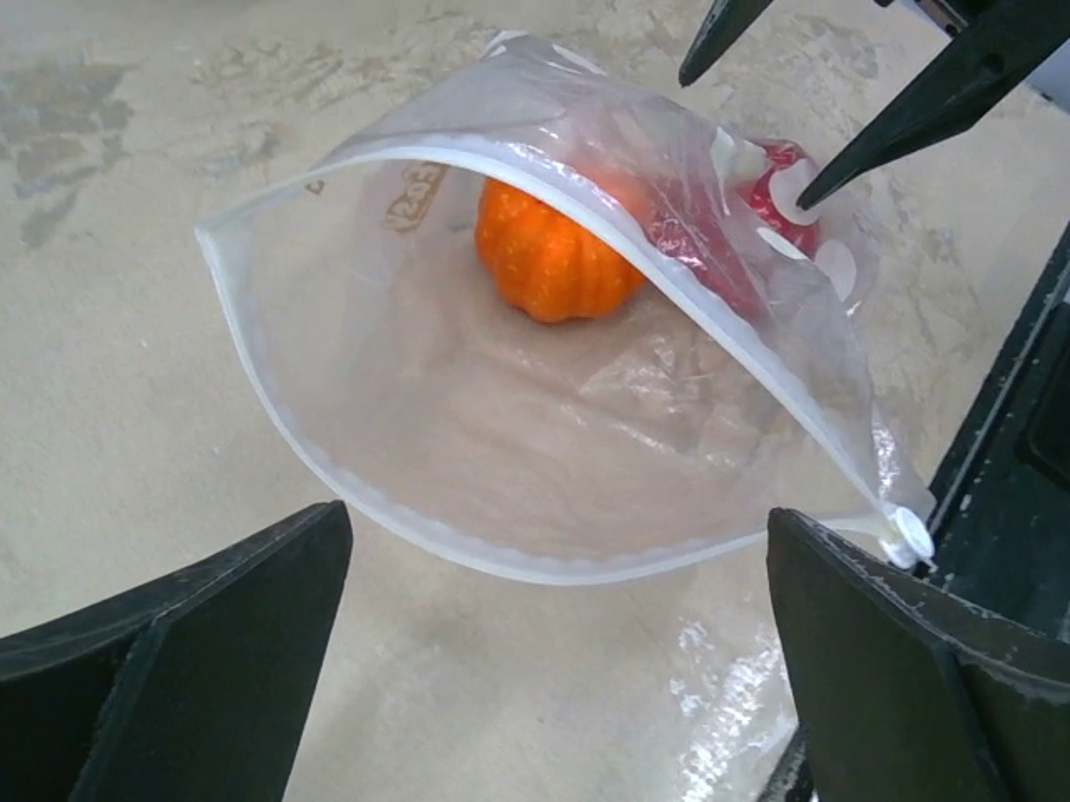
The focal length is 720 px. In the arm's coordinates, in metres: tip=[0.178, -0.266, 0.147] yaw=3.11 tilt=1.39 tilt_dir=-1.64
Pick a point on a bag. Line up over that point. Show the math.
Bag: pixel (425, 418)
Going straight down, the gripper lands at: (487, 660)
Gap right in the picture ≈ -0.034 m
Gap up in the picture ≈ 0.096 m
Picture right, in the arm's axes = (cos(yaw), sin(yaw)) = (cos(3.11), sin(3.11)) = (-1.000, 0.032)
Picture up, in the arm's axes = (-sin(yaw), cos(yaw)) = (-0.032, -1.000)
Move = gap right · picture right + gap up · picture up = -0.034 · (-1.000, 0.032) + 0.096 · (-0.032, -1.000) = (0.031, -0.097) m
New position = tip + move = (0.178, -0.266) + (0.031, -0.097) = (0.209, -0.363) m
Length of the move = √(0.031² + (-0.097)²) = 0.102 m
Lined up already (within 0.02 m)? 0.102 ≥ 0.02, so no
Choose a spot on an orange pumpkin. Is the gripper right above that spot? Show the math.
Orange pumpkin: pixel (555, 251)
Going straight down, the gripper lands at: (487, 660)
Gap right in the picture ≈ 0.011 m
Gap up in the picture ≈ 0.152 m
Picture right, in the arm's axes = (cos(yaw), sin(yaw)) = (cos(3.11), sin(3.11)) = (-1.000, 0.032)
Picture up, in the arm's axes = (-sin(yaw), cos(yaw)) = (-0.032, -1.000)
Move = gap right · picture right + gap up · picture up = 0.011 · (-1.000, 0.032) + 0.152 · (-0.032, -1.000) = (-0.016, -0.152) m
New position = tip + move = (0.178, -0.266) + (-0.016, -0.152) = (0.162, -0.418) m
Length of the move = √((-0.016)² + (-0.152)²) = 0.153 m
Lined up (within 0.02 m)? 0.153 ≥ 0.02, so no
